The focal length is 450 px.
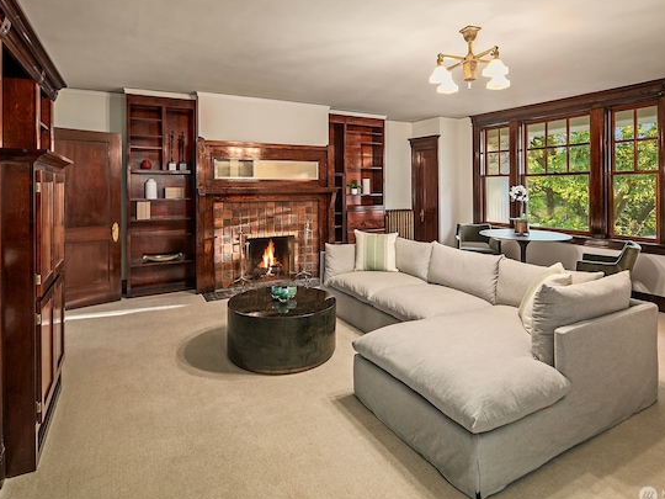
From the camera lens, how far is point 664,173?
5.11 meters

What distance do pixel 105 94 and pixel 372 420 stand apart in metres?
5.38

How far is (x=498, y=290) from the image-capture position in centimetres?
364

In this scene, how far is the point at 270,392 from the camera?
302 centimetres

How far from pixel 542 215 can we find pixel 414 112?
8.39 ft

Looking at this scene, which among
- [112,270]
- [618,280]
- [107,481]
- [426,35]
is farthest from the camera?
[112,270]

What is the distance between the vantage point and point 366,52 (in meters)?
4.17

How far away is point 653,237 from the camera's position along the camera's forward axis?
532 centimetres

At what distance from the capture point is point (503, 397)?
77.6 inches

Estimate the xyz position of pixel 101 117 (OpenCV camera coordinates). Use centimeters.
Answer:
(-296, -169, 581)

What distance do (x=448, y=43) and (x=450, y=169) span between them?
3.99 m

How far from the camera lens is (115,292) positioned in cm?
555

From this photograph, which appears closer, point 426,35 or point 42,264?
point 42,264

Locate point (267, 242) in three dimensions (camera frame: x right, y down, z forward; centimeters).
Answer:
(-94, -11, 653)

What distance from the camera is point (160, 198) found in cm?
591

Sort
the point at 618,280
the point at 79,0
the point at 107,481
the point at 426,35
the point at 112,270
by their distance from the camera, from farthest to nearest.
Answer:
the point at 112,270 > the point at 426,35 > the point at 79,0 > the point at 618,280 > the point at 107,481

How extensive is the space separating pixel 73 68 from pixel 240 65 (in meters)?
1.75

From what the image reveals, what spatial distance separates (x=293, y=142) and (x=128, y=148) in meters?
2.19

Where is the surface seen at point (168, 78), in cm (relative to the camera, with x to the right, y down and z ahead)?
(-185, -193, 510)

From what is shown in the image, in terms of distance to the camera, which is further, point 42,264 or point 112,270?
point 112,270

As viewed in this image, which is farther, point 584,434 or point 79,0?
point 79,0

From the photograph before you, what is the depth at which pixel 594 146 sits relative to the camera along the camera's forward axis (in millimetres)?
5838

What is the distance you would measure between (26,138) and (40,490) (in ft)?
6.92
